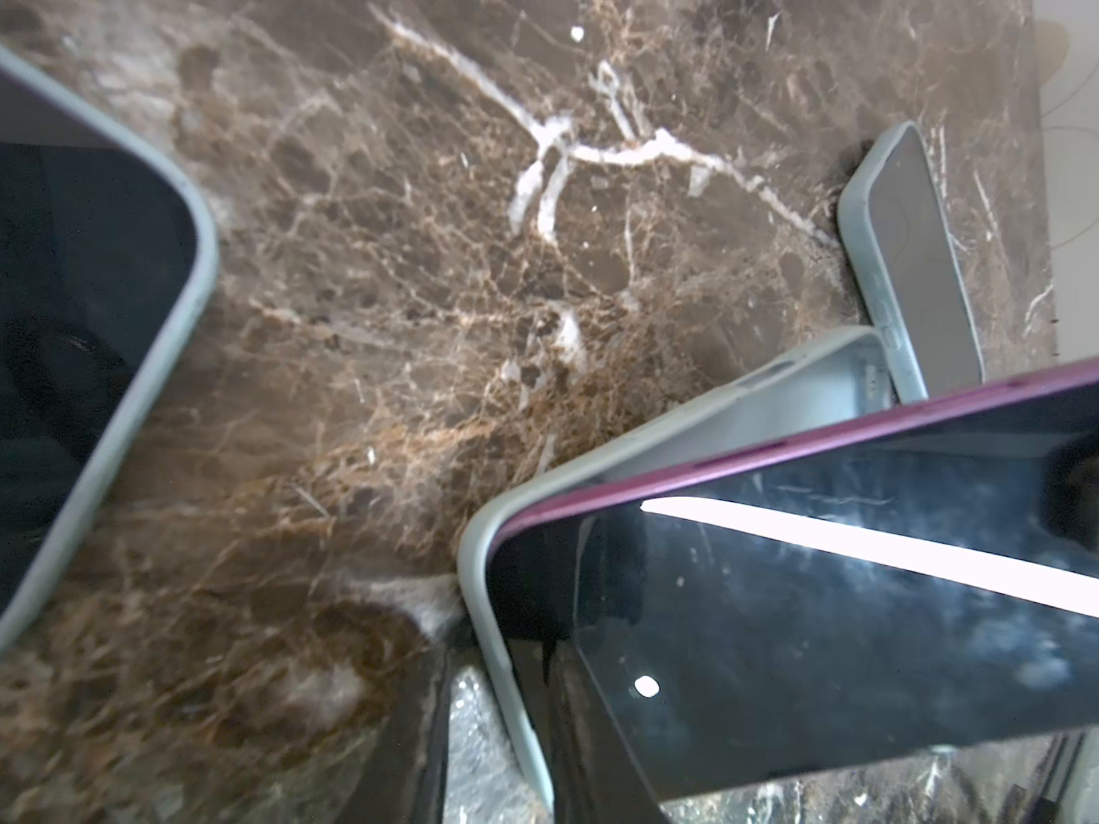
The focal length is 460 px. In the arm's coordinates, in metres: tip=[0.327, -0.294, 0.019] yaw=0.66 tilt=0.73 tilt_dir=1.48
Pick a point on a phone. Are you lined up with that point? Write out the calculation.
Phone: at (889, 210)
Where the gripper would land if lowered straight down: (492, 678)
Gap right in the image ≈ 0.191 m
Gap up in the image ≈ 0.133 m
Image right, in the arm's axes = (cos(yaw), sin(yaw)) = (cos(0.66), sin(0.66)) = (0.790, 0.613)
Image up, in the arm's axes = (-sin(yaw), cos(yaw)) = (-0.613, 0.790)
Move = gap right × image right + gap up × image up = 0.191 × (0.790, 0.613) + 0.133 × (-0.613, 0.790) = (0.069, 0.222) m
Goal = tip + move = (0.327, -0.294) + (0.069, 0.222) = (0.396, -0.072) m
Length of the move = √(0.069² + 0.222²) = 0.232 m
Lined up (within 0.02 m)? 0.232 ≥ 0.02, so no
